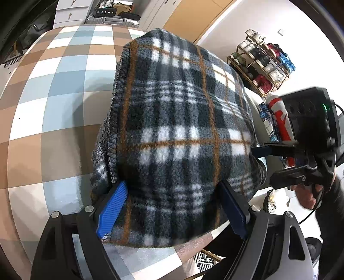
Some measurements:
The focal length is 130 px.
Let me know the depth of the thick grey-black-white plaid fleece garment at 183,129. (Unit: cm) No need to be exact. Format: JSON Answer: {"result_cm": 10}
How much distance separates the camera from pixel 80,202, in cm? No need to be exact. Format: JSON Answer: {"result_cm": 9}
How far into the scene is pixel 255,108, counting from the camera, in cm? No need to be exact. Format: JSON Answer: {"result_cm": 37}
